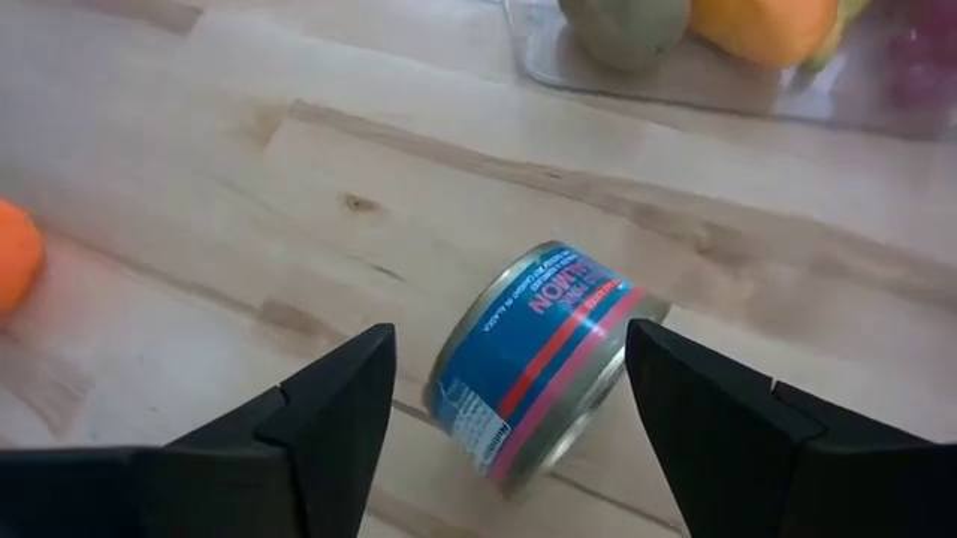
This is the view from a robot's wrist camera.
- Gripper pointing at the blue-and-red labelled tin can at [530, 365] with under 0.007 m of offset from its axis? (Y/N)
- N
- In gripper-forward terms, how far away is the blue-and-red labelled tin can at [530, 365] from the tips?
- About 2.0 cm.
